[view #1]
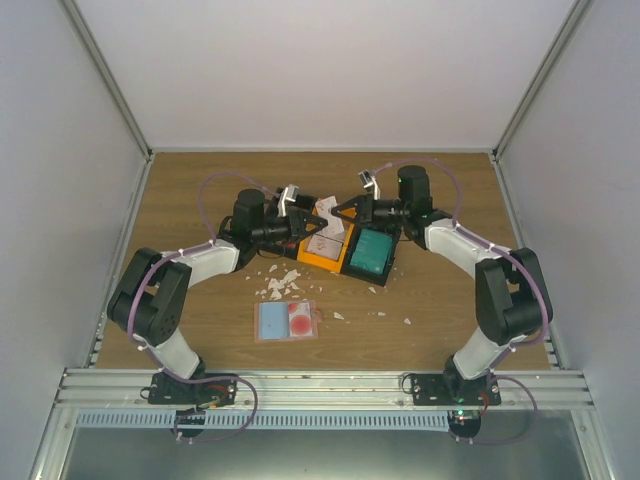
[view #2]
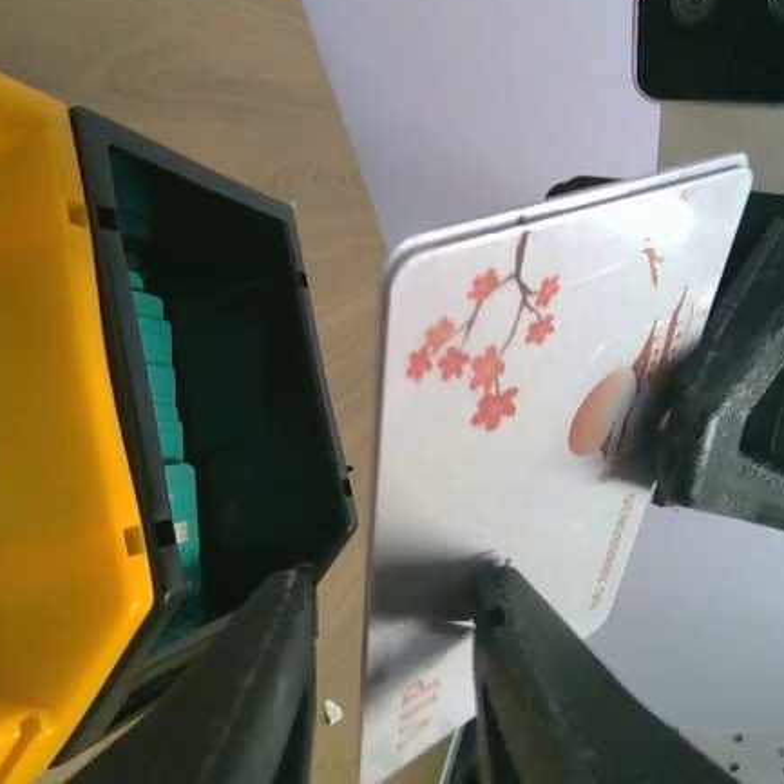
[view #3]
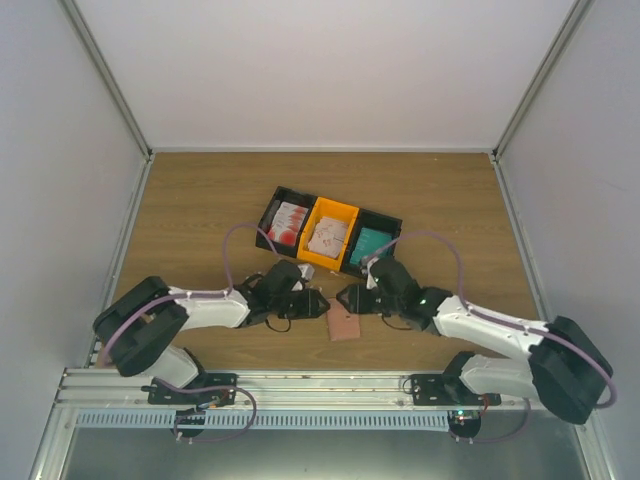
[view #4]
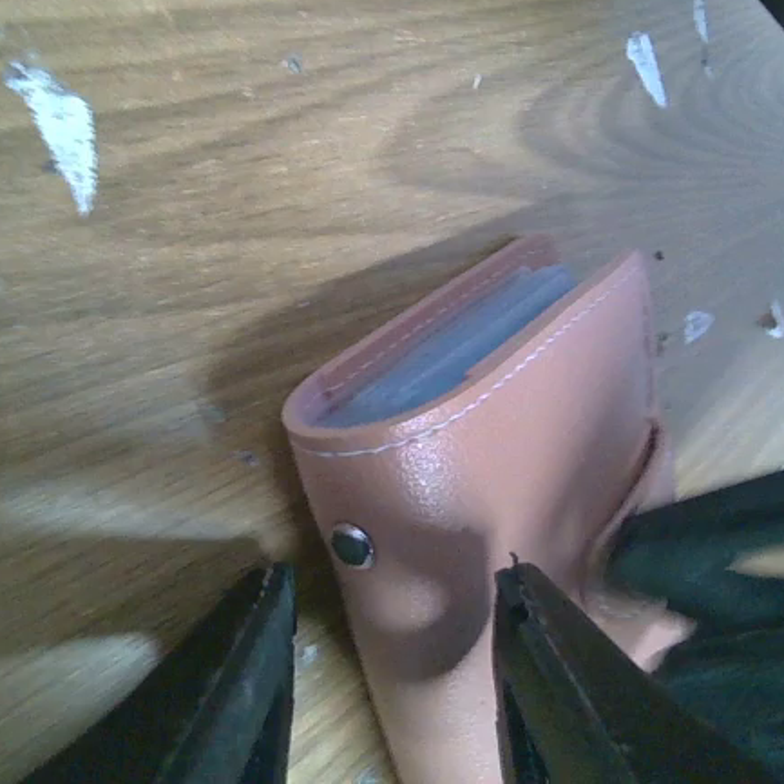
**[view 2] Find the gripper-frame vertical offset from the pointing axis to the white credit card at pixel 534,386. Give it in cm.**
Up: 3.7 centimeters.

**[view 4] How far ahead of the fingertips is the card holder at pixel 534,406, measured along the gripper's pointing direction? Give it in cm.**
Roughly 1.6 centimeters.

